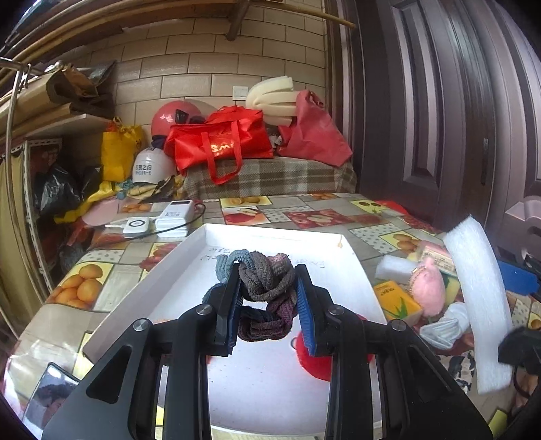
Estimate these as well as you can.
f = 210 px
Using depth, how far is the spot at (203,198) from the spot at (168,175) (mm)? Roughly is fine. 209 mm.
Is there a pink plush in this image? Yes.
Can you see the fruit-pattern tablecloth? Yes.
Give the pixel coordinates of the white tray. (175,270)
